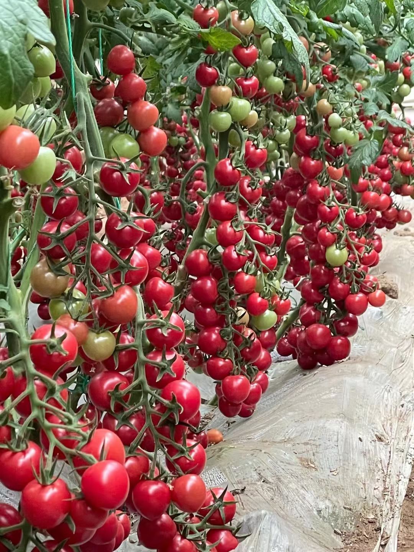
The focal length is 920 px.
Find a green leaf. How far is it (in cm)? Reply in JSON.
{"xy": [287, 61], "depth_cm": 92.8}
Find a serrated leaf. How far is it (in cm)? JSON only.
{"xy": [362, 157], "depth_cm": 117.9}
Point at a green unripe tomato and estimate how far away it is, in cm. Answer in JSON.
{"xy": [69, 305], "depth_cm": 57.9}
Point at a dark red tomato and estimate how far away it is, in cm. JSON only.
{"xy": [40, 393], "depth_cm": 53.0}
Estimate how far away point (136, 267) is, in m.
0.585
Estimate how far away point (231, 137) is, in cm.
92.1
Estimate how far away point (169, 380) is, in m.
0.596
